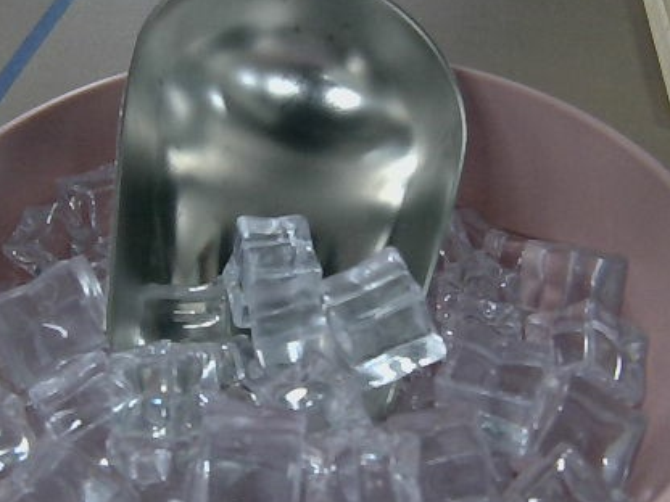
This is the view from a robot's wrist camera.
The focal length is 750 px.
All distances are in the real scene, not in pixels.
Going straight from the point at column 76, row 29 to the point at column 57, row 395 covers 0.286 metres.
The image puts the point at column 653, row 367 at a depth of 0.211 metres.
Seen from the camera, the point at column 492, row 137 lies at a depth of 0.247 metres.
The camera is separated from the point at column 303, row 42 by 0.225 metres.
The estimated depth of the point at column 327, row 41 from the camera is 0.226 metres.
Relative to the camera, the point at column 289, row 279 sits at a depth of 0.205 metres.
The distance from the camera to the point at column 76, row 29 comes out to 0.412 metres.
